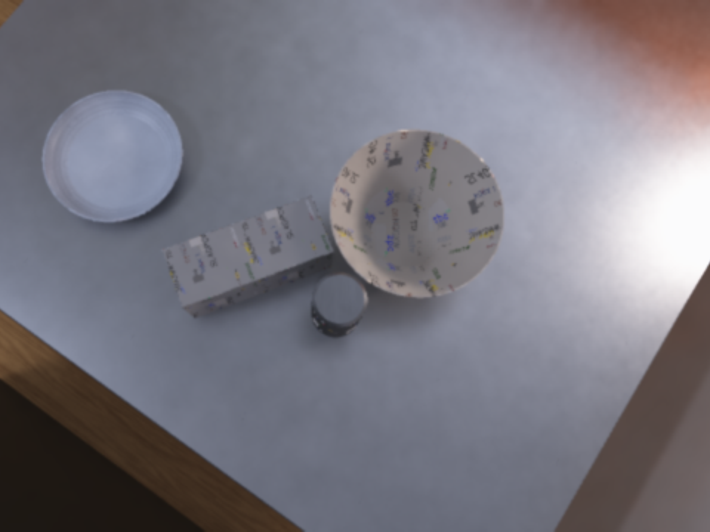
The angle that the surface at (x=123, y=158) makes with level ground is 0 degrees.
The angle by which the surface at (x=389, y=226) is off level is 0 degrees.
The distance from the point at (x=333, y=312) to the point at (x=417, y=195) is 24 cm.
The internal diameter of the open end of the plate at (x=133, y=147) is 19 cm.
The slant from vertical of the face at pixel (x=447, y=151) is 26 degrees.
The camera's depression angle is 77 degrees.
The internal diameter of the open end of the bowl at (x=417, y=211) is 21 cm.
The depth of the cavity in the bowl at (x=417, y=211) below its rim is 11 cm.
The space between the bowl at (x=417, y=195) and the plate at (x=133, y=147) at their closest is 23 cm.
